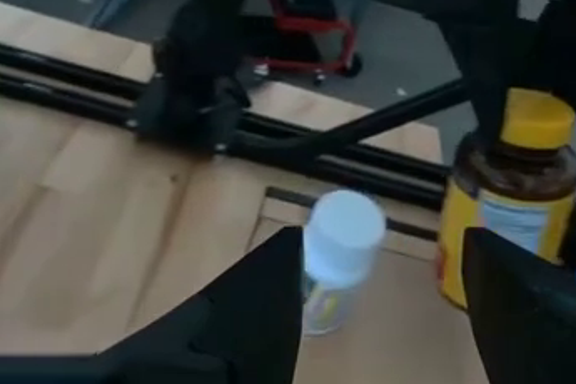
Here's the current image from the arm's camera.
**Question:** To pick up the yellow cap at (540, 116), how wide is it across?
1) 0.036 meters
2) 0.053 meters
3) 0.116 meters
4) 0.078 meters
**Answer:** 1) 0.036 meters

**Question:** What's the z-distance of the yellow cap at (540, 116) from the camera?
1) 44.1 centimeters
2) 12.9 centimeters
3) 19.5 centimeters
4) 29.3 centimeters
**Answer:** 4) 29.3 centimeters

